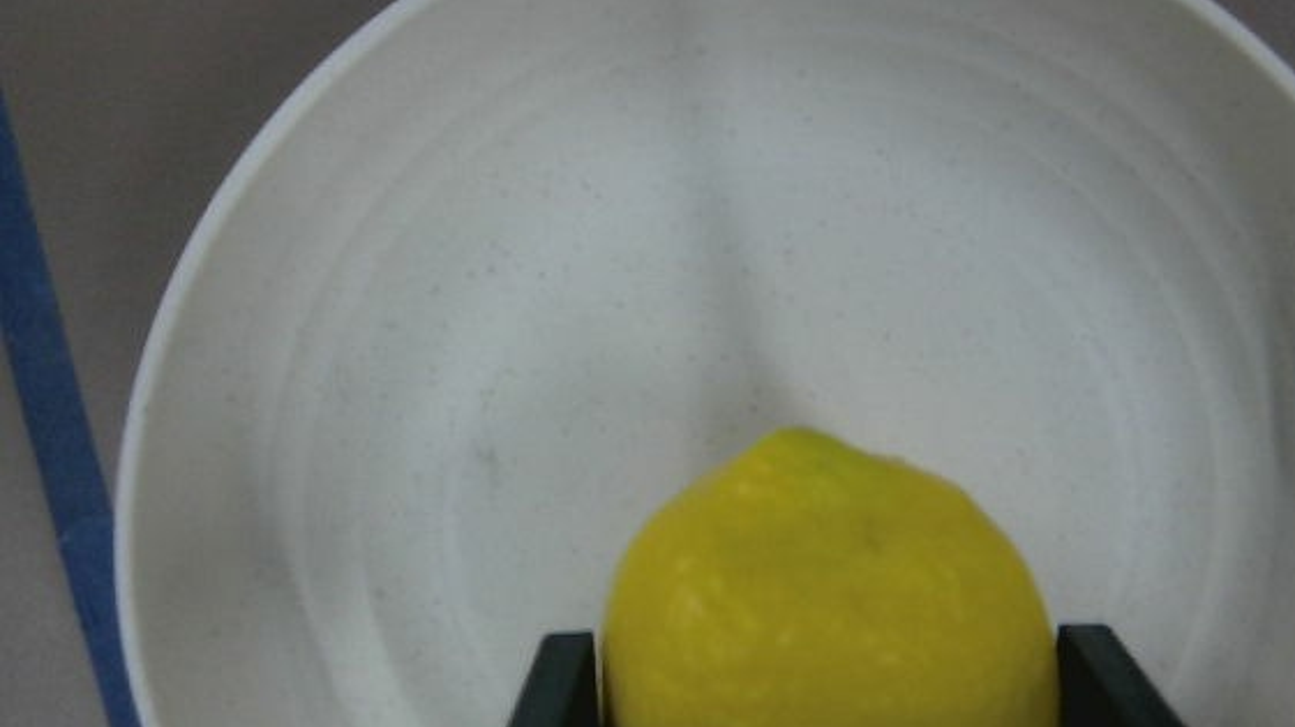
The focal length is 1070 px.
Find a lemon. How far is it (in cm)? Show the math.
Position in the image: (827, 642)
Endpoints: (603, 636), (1051, 636)
Span in pixels = 1051 − 603 = 448 px
Physical span ≈ 6.1 cm
Depth = focal length × physical span ÷ span in pixels = 1070 × 6.1 ÷ 448 = 14.6 cm
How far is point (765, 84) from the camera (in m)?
0.171
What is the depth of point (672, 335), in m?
0.176
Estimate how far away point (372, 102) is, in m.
0.153
